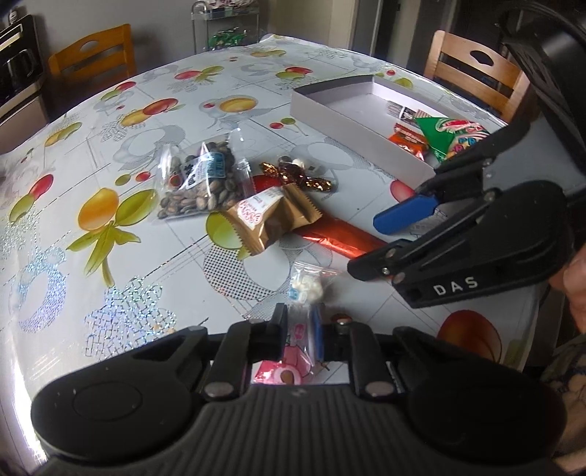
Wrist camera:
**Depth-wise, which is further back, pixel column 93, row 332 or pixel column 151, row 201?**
Pixel column 151, row 201

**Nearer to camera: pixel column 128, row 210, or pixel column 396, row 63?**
Pixel column 128, row 210

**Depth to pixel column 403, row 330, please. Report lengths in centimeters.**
9.2 centimeters

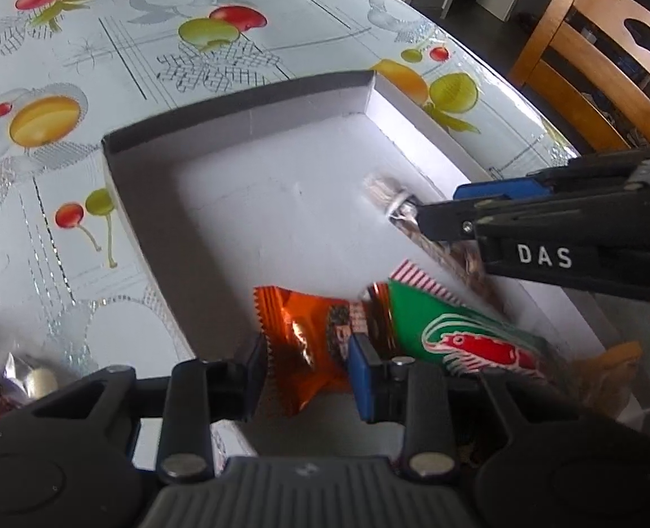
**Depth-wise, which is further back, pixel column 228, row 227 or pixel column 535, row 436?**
Pixel column 228, row 227

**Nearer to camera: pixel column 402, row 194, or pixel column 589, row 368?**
Pixel column 589, row 368

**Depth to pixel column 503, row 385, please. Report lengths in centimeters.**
8.6 centimeters

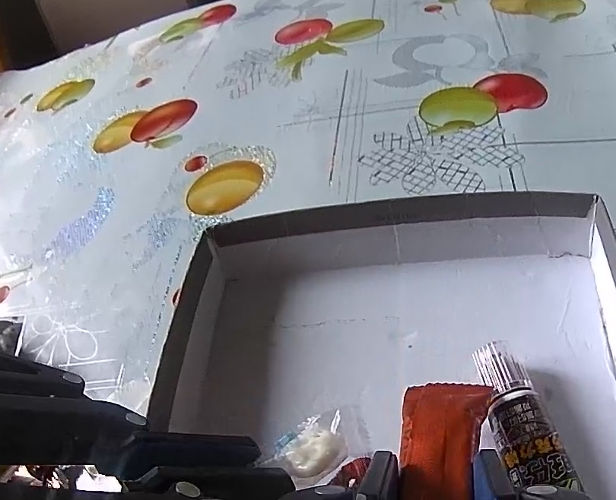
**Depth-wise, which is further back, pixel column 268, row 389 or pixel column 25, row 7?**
Pixel column 25, row 7

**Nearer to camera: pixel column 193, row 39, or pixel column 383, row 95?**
Pixel column 383, row 95

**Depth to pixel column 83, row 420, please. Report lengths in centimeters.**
15.6 centimeters

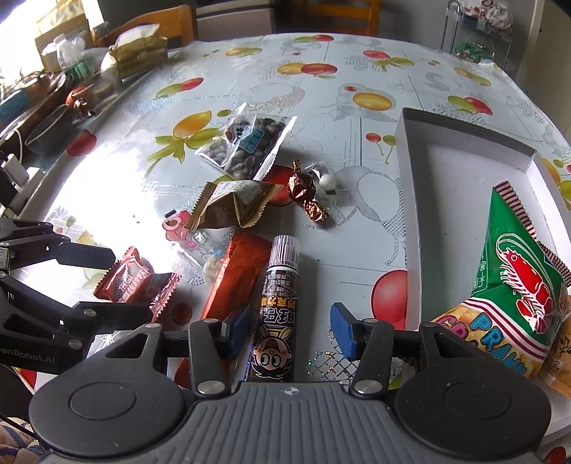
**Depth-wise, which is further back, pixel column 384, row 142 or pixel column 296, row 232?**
Pixel column 384, row 142

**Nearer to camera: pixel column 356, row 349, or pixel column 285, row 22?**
Pixel column 356, row 349

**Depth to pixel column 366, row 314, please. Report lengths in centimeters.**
17.3 centimeters

